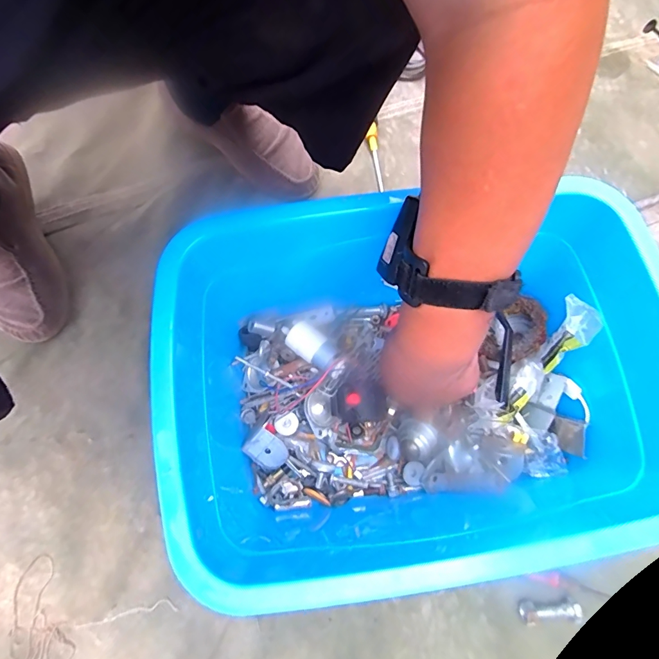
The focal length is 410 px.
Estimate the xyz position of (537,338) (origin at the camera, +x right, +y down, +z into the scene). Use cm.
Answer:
(20.9, 0.9, 40.9)

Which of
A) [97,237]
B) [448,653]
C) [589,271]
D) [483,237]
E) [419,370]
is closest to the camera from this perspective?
[483,237]

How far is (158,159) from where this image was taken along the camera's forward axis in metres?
0.571

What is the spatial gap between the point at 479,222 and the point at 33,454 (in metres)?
0.518

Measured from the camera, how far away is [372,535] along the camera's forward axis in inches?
17.31

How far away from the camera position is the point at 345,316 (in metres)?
0.499

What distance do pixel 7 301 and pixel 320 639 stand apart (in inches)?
20.35

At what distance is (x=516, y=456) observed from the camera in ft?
1.366

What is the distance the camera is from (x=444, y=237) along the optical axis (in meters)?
0.250

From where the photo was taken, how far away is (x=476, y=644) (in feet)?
1.403

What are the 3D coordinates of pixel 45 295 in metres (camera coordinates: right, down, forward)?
(-0.341, -0.041, 0.490)

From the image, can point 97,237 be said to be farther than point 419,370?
Yes

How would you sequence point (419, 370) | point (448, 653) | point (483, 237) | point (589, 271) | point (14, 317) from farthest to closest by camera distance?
point (14, 317) → point (448, 653) → point (589, 271) → point (419, 370) → point (483, 237)

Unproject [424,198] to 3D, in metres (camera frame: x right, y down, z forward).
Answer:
(0.059, -0.082, 0.256)

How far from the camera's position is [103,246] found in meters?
0.541

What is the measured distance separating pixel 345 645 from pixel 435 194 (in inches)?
17.72

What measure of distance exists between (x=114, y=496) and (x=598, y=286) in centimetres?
54.0

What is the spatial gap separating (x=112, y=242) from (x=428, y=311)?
45.8cm

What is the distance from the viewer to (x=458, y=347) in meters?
0.291

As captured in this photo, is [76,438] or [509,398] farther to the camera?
[76,438]

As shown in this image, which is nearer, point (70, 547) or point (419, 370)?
point (419, 370)

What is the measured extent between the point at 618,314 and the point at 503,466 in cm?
18.2

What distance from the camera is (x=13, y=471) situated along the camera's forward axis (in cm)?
45.1
